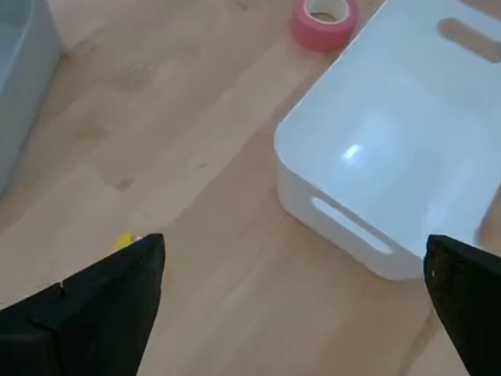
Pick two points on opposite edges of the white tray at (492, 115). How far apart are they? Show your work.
Real size ≈ 20.5 cm
Edges: (341, 248), (477, 10)
Apparent size = √((477 − 341)² + (248 − 10)²) = 274 px
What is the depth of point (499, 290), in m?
0.077
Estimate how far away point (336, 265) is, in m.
0.285
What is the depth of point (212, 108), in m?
0.336
